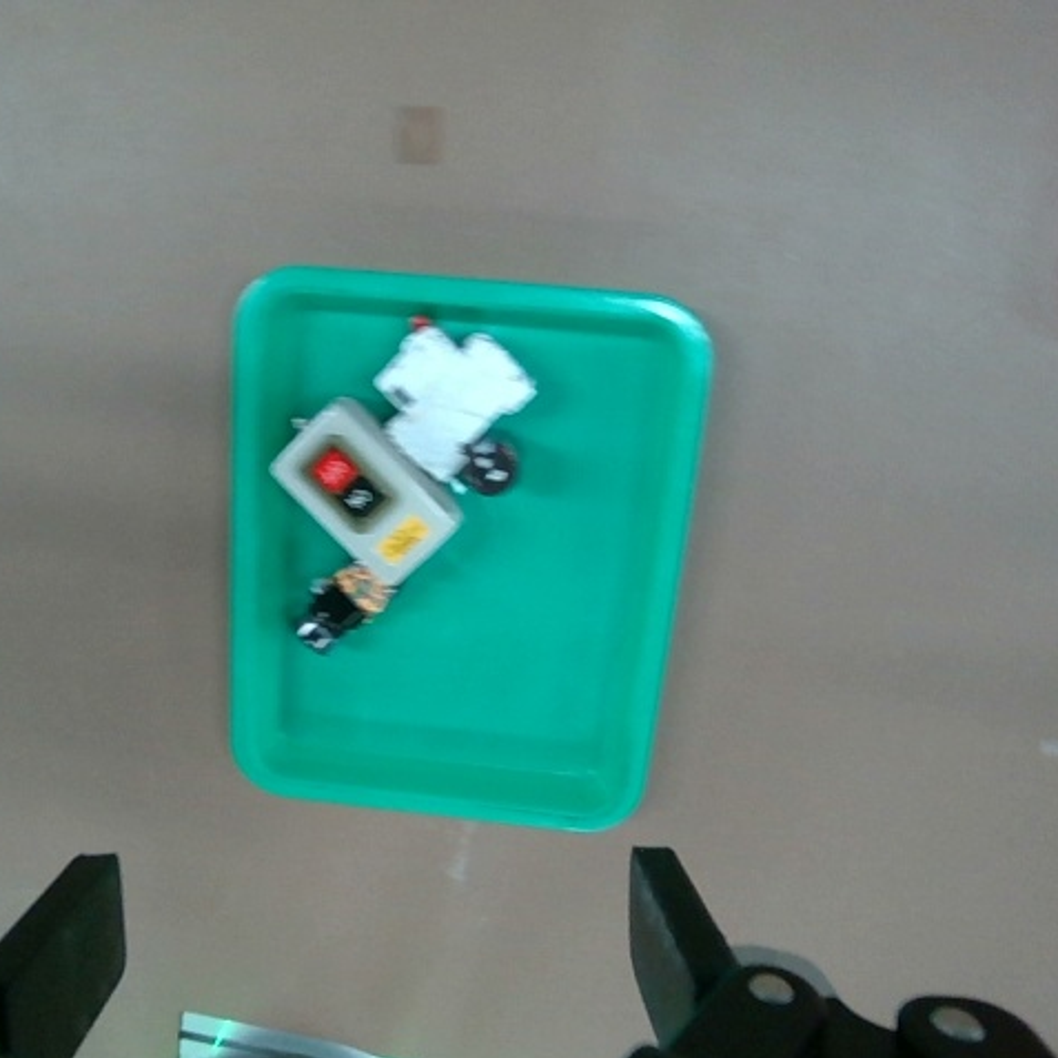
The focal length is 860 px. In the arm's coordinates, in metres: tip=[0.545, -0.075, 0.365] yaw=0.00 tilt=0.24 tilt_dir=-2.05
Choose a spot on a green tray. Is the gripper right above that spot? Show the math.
Green tray: pixel (500, 699)
Where the gripper would land: (480, 483)
Gap right in the picture ≈ 0.010 m
Gap up in the picture ≈ -0.154 m
Picture right, in the arm's axes = (cos(yaw), sin(yaw)) = (cos(0.00), sin(0.00)) = (1.000, 0.000)
Picture up, in the arm's axes = (-sin(yaw), cos(yaw)) = (0.000, 1.000)
Move = gap right · picture right + gap up · picture up = 0.010 · (1.000, 0.000) + (-0.154) · (0.000, 1.000) = (0.010, -0.154) m
New position = tip + move = (0.545, -0.075) + (0.010, -0.154) = (0.555, -0.229) m
Length of the move = √(0.010² + (-0.154)²) = 0.154 m
Lined up (within 0.02 m)? 0.154 ≥ 0.02, so no
